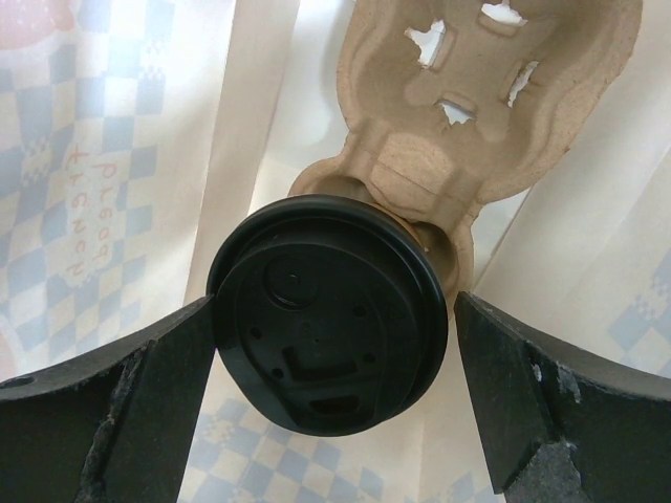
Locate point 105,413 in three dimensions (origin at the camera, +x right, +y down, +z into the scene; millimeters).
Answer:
(-45, 31, 77)

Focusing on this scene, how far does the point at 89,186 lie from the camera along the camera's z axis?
0.11 metres

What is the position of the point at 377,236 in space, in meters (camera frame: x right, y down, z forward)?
(0.011, -0.005, 0.127)

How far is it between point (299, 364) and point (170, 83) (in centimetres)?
9.9

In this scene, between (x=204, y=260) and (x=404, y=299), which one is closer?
(x=404, y=299)

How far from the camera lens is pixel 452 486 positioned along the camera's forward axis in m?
0.17

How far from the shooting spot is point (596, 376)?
0.08m

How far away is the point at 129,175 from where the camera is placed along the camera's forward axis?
12.4cm

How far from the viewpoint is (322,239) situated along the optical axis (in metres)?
0.12

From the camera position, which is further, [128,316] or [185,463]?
[128,316]

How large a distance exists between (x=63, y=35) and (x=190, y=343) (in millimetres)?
82

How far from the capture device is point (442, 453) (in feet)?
0.61

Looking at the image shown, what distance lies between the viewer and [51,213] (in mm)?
101

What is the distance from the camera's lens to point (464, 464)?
0.588 feet

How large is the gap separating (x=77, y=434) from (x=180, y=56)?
0.358 feet

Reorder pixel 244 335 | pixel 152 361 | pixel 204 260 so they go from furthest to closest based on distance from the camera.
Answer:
pixel 204 260
pixel 244 335
pixel 152 361

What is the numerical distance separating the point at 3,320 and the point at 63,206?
3.0 centimetres

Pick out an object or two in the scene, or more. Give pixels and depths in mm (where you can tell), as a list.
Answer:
- pulp cup carrier (472, 115)
- takeout coffee (325, 314): 128 mm
